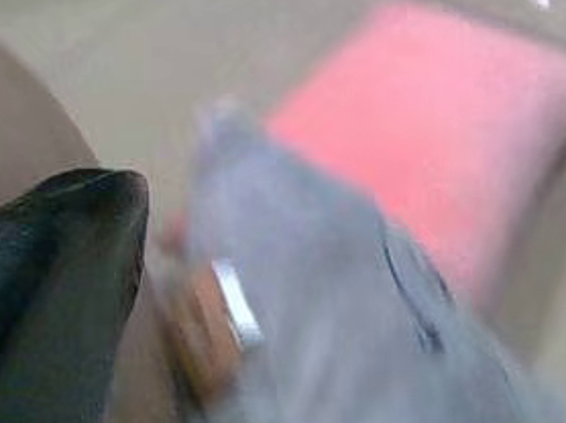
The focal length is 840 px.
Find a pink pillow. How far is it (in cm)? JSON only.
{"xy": [438, 110], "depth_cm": 67.1}
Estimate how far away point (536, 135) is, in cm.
68.0
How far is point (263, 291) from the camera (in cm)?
31.0
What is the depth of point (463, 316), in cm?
32.9
